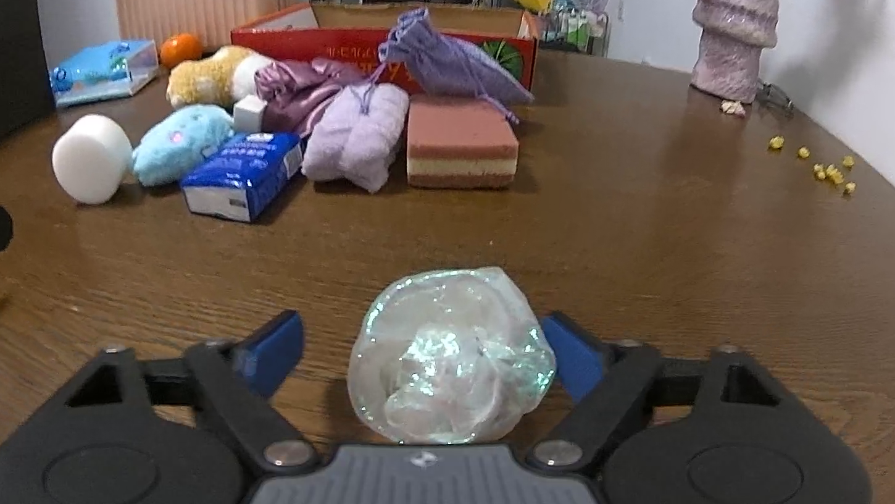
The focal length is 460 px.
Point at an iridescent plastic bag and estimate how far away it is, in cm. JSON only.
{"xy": [453, 359], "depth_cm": 12.1}
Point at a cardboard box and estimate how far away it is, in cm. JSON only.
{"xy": [347, 33], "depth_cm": 43.3}
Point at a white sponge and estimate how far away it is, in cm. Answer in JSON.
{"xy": [92, 155], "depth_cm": 25.5}
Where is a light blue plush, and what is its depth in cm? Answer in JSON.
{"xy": [189, 136], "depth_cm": 29.0}
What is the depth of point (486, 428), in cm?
11.8
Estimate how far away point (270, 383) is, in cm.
10.3
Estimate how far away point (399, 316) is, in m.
0.128
